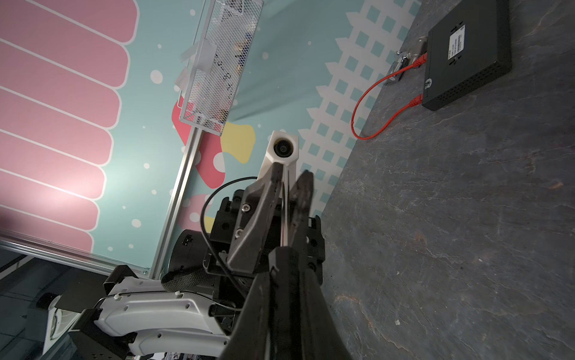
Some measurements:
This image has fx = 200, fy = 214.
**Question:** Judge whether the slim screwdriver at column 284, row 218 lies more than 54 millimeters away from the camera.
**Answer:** yes

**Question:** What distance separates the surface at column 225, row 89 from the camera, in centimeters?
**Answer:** around 41.3 centimeters

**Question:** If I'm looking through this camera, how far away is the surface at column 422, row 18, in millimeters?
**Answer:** around 463 millimeters

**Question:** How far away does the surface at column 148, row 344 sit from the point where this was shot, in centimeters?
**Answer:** around 31.9 centimeters

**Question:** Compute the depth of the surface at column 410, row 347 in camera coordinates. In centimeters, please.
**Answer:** around 25.0 centimeters

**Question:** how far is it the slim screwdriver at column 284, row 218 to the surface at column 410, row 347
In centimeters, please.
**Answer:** around 26.1 centimeters

